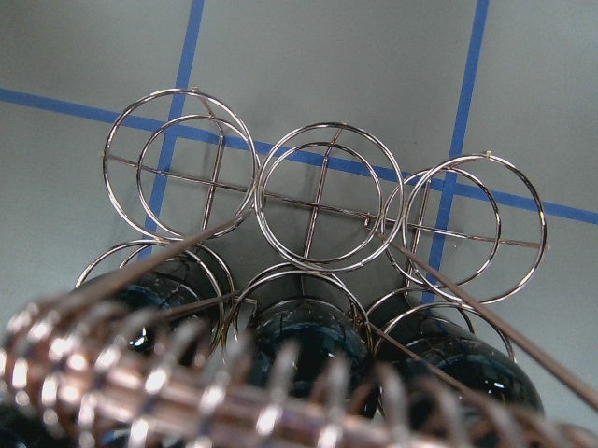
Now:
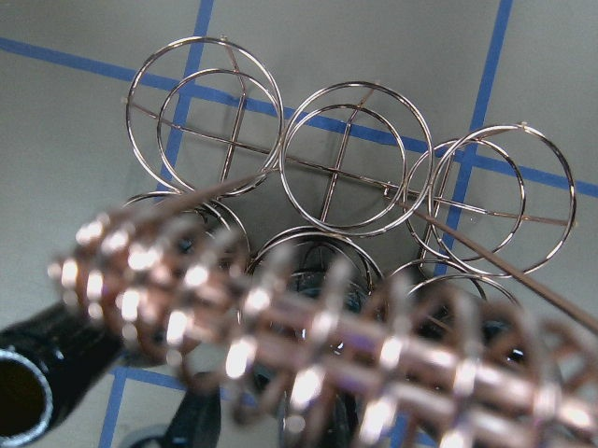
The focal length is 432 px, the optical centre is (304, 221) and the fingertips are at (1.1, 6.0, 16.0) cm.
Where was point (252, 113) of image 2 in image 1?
[234, 151]
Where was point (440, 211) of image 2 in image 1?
[422, 238]
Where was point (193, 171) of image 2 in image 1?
[176, 214]
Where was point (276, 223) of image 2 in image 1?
[261, 258]
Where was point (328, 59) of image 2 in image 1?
[304, 96]
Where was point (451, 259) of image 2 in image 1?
[432, 289]
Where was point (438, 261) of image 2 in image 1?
[422, 290]
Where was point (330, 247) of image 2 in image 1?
[313, 279]
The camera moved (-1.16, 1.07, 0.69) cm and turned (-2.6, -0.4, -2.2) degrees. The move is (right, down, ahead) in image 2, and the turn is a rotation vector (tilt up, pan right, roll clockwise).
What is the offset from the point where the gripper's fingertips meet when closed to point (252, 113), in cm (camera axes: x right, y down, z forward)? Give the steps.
In image 1: (234, 151)
Lens distortion: small
Without the rotation = (234, 151) rotated by (2.6, 0.4, 2.2) degrees = (240, 128)
Disparity in y = 128 - 113 = 15 px
Pixels from centre = 128 - 221 = -93 px
Depth = (focal length * move down - pixels from centre * move ahead) / disparity = (432 * 1.07 - (-93) * 0.69) / 15 = (462.24 - (-64.17)) / 15 = 526.41 / 15 = 35.1 cm
Right of the camera = (x - centre x) * depth / focal length = (252 - 304) * 35.1 / 432 = -4.2 cm
Down from the camera = (y - centre y) * depth / focal length = (113 - 221) * 35.1 / 432 = -8.8 cm
Offset = (right, down, depth) - fingertips = (-4.2, -8.8, 35.1) - (1.1, 6.0, 16.0) = (-5.3, -14.8, 19.1) cm
Would closing now pinch that exact spot? no
